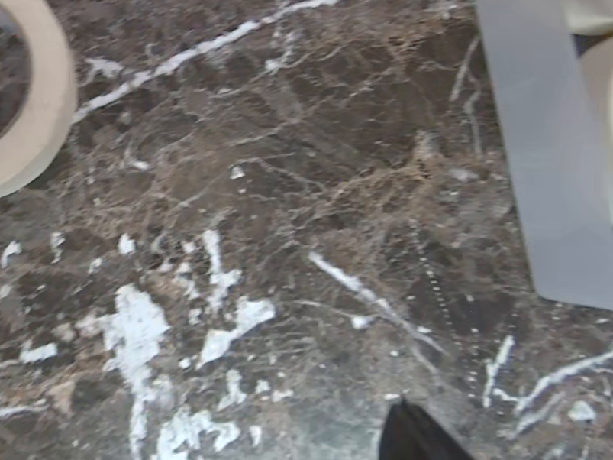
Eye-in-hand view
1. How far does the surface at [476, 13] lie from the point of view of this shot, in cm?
33.0
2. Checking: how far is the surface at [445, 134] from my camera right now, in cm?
32.2
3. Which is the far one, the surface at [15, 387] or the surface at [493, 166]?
surface at [493, 166]
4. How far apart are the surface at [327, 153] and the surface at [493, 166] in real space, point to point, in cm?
9.8
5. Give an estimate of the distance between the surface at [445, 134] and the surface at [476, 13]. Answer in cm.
7.5
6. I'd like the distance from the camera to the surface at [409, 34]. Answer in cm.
31.7
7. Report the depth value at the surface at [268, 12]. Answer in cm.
29.1
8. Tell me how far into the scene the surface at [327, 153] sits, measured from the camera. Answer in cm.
30.1
